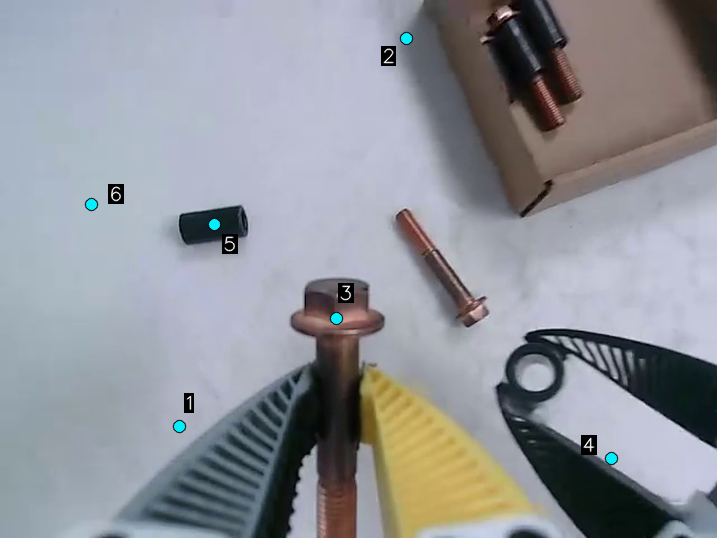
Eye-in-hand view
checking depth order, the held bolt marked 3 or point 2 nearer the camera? the held bolt marked 3
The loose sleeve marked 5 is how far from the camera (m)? roughly 0.267 m
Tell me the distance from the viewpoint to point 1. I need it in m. roughly 0.272 m
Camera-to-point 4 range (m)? roughly 0.261 m
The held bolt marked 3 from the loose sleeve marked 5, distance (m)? roughly 0.177 m
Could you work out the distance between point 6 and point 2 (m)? roughly 0.201 m
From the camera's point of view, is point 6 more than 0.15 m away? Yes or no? yes
